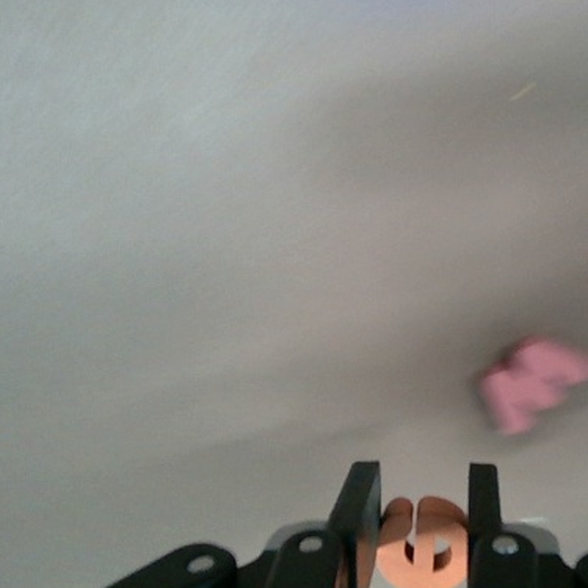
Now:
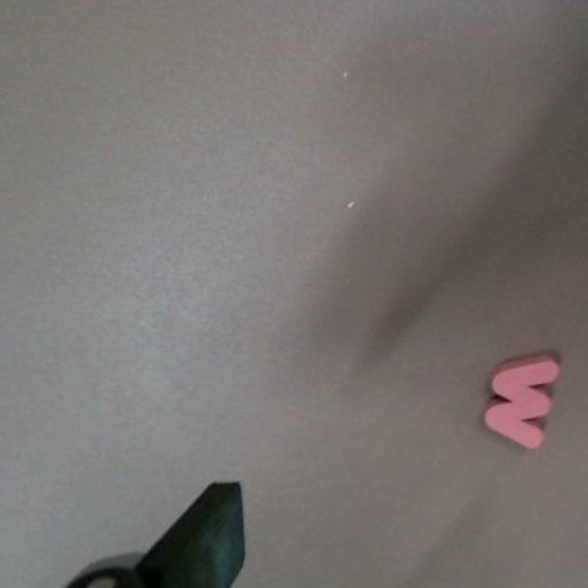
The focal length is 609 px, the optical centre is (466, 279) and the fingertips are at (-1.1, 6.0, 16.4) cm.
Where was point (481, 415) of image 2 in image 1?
[485, 373]
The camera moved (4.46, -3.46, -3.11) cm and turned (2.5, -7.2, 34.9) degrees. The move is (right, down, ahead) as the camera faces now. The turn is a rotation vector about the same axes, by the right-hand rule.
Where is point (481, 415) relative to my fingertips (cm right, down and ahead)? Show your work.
In image 1: (485, 373)
Lens distortion: small
Without the rotation = (485, 373) rotated by (-2.5, 7.2, -34.9) degrees = (618, 349)
Shift in x = 618 - 481 = 137 px
Pixels from centre = 618 - 466 = 152 px
Depth = (focal length * move right - pixels from centre * move ahead) / shift = (609 * 4.46 - 152 * (-3.11)) / 137 = (2716.14 - (-472.72)) / 137 = 3188.86 / 137 = 23.3 cm
Right of the camera = (x - centre x) * depth / focal length = (481 - 466) * 23.3 / 609 = 0.6 cm
Down from the camera = (y - centre y) * depth / focal length = (415 - 279) * 23.3 / 609 = 5.2 cm
From the fingertips = (right, down, depth) - fingertips = (0.6, 5.2, 23.3) - (-1.1, 6.0, 16.4) = (1.7, -0.8, 6.9) cm
If I closed now, would that point be between the fingertips? no
